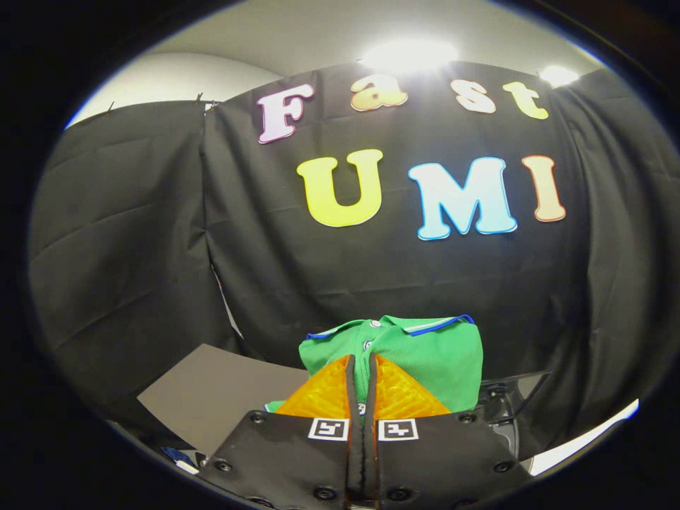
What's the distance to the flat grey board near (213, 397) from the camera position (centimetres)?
31.4 centimetres

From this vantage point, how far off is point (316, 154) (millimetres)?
829 millimetres

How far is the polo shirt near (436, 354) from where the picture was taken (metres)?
0.127 metres

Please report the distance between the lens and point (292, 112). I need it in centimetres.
80.2 centimetres

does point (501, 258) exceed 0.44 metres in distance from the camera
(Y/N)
Y

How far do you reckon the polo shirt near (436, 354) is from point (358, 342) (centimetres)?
5.4 centimetres

